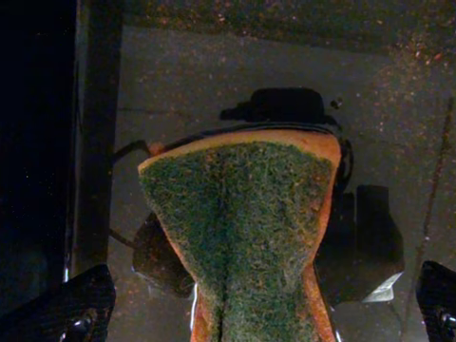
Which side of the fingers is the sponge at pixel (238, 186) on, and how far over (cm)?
left 0.7
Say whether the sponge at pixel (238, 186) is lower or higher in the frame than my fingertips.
higher
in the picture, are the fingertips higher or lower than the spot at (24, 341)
higher
